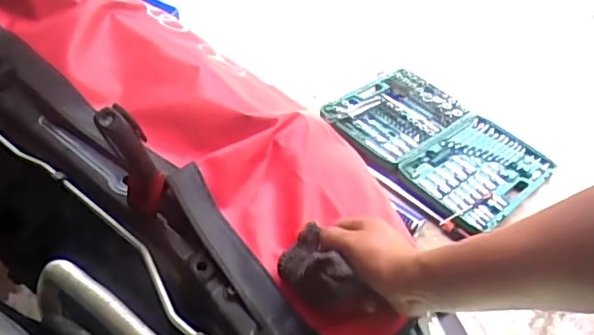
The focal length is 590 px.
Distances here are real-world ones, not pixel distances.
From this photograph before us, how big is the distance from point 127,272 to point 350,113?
124.4 centimetres

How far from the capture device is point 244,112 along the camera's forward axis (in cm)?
73.7

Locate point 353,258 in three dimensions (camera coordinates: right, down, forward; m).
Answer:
(0.055, 0.088, 0.568)

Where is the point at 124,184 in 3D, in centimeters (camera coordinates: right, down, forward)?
(-20.1, 2.0, 68.4)

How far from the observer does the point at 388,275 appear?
1.800 ft

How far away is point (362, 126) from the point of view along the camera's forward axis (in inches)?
71.95

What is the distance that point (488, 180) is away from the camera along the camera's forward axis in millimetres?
1757

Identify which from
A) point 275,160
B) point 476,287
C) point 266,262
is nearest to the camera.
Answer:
point 476,287

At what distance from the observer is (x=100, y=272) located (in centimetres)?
72.7

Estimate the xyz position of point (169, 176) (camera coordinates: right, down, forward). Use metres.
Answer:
(-0.141, 0.010, 0.652)

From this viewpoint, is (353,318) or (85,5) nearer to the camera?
(353,318)

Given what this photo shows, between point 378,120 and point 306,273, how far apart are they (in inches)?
52.79

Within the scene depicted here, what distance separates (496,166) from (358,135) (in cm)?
44.1

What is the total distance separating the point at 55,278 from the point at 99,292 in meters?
0.077

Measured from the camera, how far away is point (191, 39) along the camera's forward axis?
35.50 inches

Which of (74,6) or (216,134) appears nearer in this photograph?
(216,134)

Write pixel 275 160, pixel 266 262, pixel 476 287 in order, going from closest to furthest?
pixel 476 287, pixel 266 262, pixel 275 160

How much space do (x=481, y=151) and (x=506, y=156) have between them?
0.264 ft

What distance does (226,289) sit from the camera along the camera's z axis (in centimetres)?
59.1

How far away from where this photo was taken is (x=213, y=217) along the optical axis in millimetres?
645

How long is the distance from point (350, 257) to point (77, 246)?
364 mm

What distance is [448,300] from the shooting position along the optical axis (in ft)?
1.717
